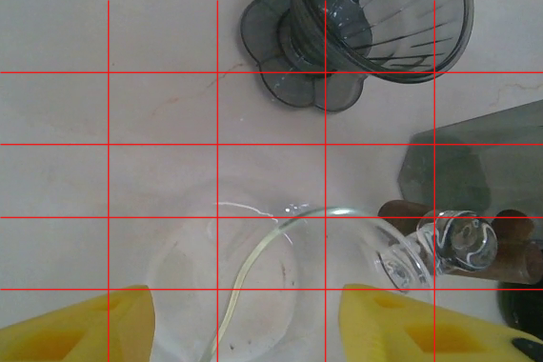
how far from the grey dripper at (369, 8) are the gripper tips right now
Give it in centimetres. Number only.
20.0
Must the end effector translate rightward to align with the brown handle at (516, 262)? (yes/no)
Yes.
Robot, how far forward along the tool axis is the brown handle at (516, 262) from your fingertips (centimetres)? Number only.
5.8
